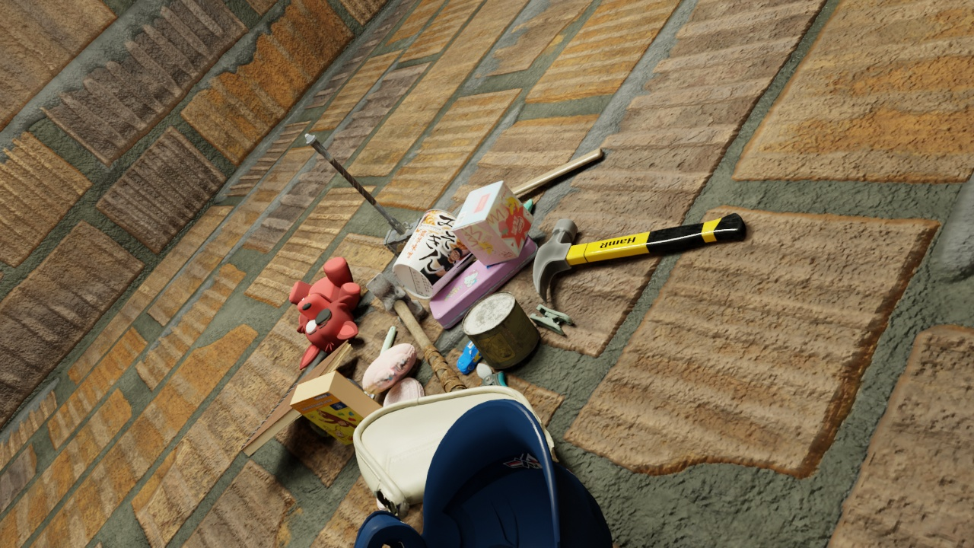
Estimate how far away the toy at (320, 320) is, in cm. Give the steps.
Edges: (343, 258), (299, 368)
Physical span ≈ 23.8 cm
Span in pixels = √((343 - 299)² + (368 - 258)²) = 118 px
Focal length ≈ 700 px
Distance = focal length × physical span / span in pixels = 700 × 23.8 / 118 = 141.2 cm
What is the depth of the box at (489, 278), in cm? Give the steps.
Edges: (434, 319), (530, 238)
Physical span ≈ 21.3 cm
Span in pixels = √((530 - 434)² + (319 - 238)²) = 126 px
Distance = focal length × physical span / span in pixels = 700 × 21.3 / 126 = 118.3 cm
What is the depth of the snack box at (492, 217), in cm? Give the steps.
Edges: (468, 195), (519, 254)
Physical span ≈ 13.0 cm
Span in pixels = √((519 - 468)² + (254 - 195)²) = 78 px
Distance = focal length × physical span / span in pixels = 700 × 13.0 / 78 = 116.7 cm
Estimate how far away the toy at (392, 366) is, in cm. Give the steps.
Edges: (365, 392), (412, 345)
Physical span ≈ 10.9 cm
Span in pixels = √((412 - 365)² + (392 - 345)²) = 66 px
Distance = focal length × physical span / span in pixels = 700 × 10.9 / 66 = 115.6 cm
